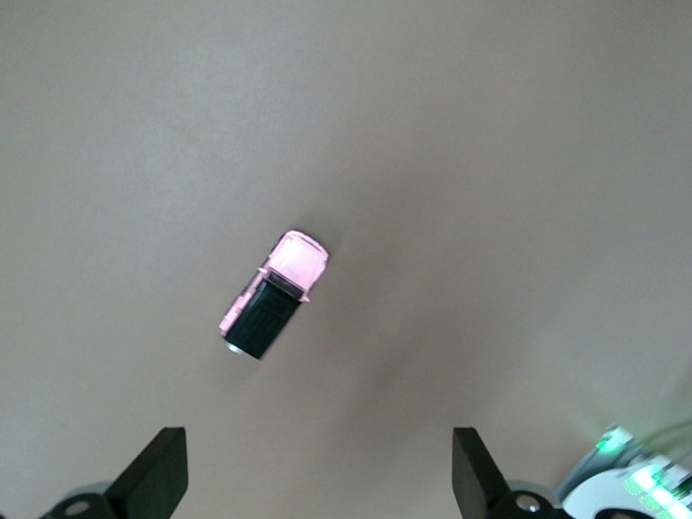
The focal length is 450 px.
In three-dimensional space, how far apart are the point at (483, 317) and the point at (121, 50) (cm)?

Around 44.8 centimetres, point to point.

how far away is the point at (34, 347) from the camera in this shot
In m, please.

0.438 metres or so.

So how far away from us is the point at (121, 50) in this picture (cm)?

About 39.8 centimetres from the camera.

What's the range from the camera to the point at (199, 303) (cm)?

Maybe 45.7 centimetres.

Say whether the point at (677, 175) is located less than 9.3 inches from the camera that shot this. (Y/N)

N

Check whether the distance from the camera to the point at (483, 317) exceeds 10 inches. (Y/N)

Y

